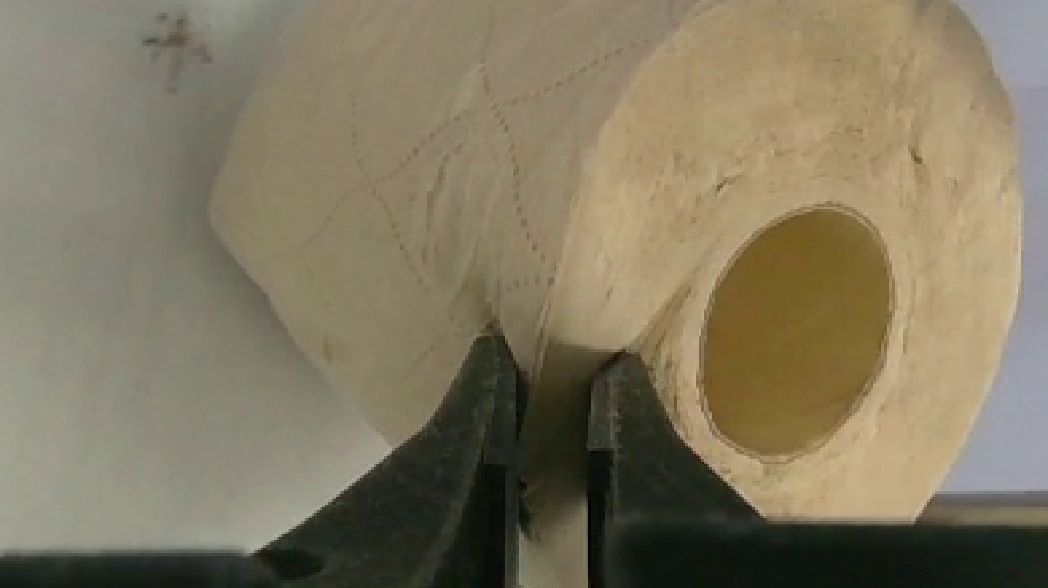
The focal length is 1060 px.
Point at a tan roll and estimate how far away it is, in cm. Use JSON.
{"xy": [716, 157], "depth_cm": 14.3}
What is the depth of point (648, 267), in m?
0.14
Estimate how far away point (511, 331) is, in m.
0.14
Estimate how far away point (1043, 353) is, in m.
0.43
